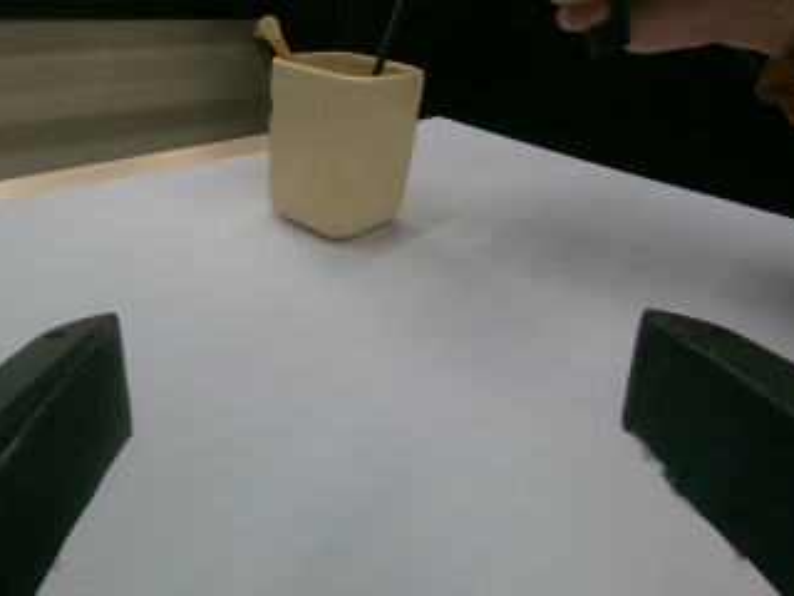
range to the cup at (343, 142) - 33 cm
grip width for the cup at (343, 142) - 10 cm
